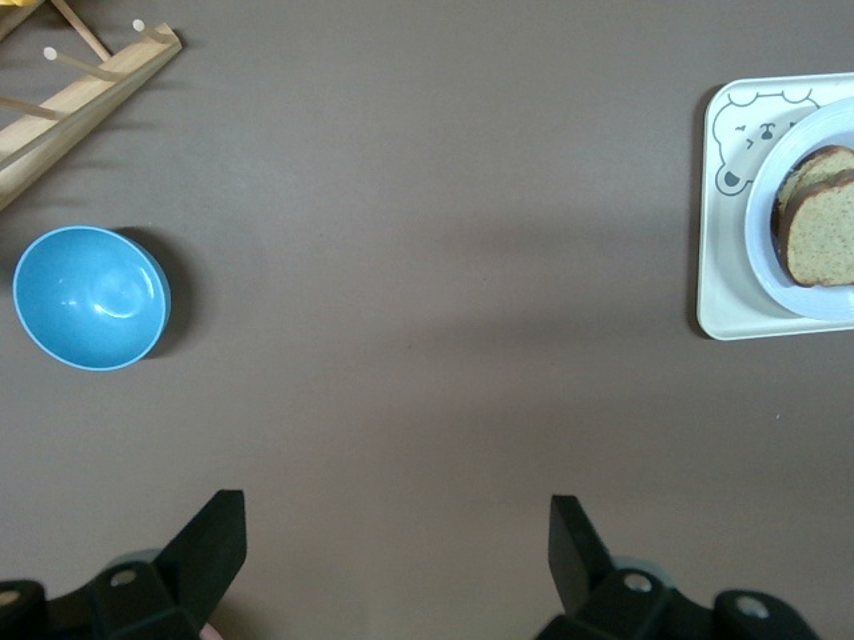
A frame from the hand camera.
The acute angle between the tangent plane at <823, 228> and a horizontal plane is 16°.
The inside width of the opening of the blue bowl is 12.5 cm.
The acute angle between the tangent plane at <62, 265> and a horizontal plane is 42°.
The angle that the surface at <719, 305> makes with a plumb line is 88°.
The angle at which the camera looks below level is 78°.
